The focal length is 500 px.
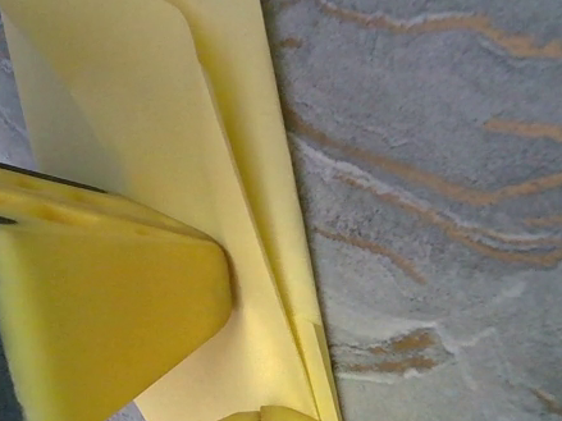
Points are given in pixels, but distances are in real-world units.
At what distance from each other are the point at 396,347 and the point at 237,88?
45 mm

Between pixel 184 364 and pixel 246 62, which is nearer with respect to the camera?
pixel 246 62

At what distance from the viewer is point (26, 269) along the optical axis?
6.3 cm

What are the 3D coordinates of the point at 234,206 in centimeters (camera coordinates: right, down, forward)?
(-0.8, -0.1, 8.3)

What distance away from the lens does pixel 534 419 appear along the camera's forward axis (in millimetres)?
59

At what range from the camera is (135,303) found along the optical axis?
0.07 m

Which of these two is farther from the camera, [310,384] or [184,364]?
[184,364]

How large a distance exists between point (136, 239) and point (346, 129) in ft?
0.11

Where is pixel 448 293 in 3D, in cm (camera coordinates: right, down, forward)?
(2.1, 1.1, 6.3)

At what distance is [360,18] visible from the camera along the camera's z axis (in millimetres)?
65

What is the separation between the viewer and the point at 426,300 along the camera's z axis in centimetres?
6.6

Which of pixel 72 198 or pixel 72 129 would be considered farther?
pixel 72 129

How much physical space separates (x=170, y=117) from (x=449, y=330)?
59 mm

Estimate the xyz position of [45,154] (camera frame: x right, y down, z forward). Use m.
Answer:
(-0.064, -0.015, 0.133)

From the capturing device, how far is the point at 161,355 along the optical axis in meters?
0.08

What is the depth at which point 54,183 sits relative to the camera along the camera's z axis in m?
0.10

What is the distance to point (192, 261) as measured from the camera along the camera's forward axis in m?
0.08

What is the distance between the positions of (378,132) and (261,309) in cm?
3.6

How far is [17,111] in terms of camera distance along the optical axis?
0.14 meters

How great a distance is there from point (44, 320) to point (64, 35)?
73 millimetres
